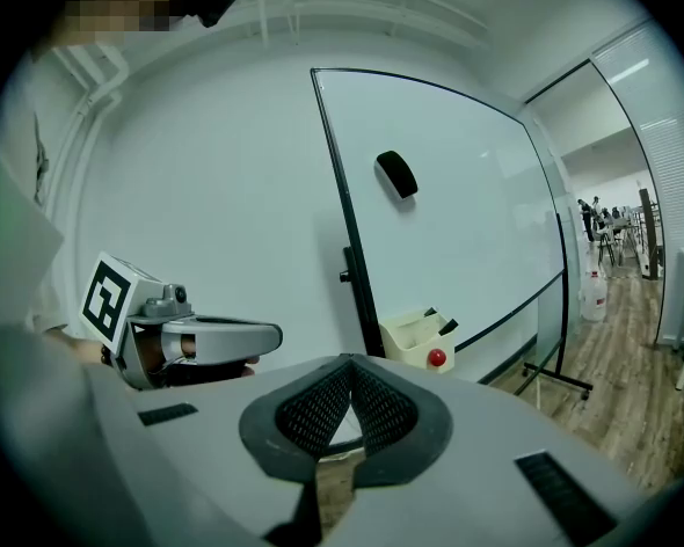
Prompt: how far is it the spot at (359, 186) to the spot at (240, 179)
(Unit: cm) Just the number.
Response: 50.6

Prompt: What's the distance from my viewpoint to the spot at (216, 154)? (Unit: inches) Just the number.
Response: 21.4

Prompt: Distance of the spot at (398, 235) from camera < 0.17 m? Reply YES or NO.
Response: NO.

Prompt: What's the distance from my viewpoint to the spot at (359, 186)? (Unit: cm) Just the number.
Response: 35.5

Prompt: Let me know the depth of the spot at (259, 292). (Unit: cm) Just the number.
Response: 60.4

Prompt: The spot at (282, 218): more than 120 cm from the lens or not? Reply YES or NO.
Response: NO.

